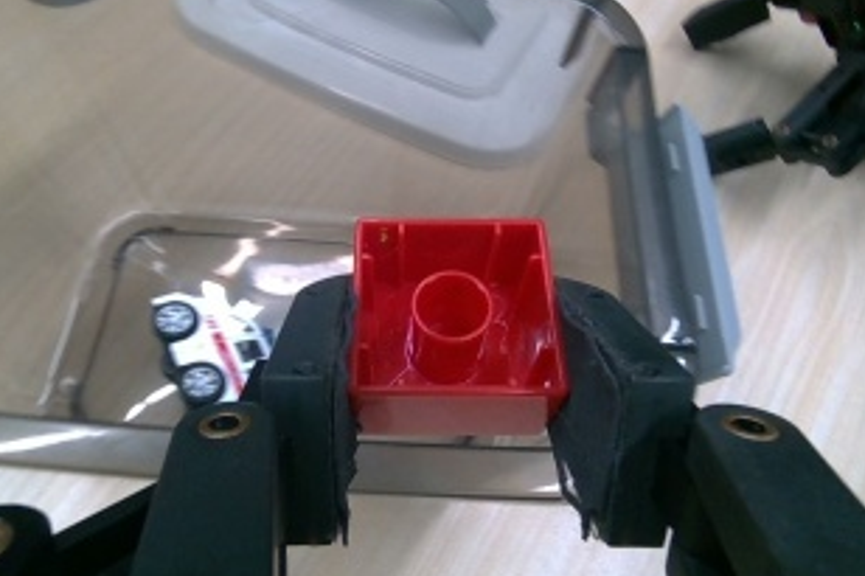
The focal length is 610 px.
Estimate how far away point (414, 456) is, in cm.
12.6
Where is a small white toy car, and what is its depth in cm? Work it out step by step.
Location: (212, 332)
Endpoints: (167, 357), (258, 329)
Size in pixels = √((258 - 167)² + (357 - 329)²) = 95 px
Real size ≈ 3.6 cm
Depth = focal length · real size / size in pixels = 610 · 3.6 / 95 = 23.1 cm
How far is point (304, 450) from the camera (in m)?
0.077
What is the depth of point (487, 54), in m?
0.343
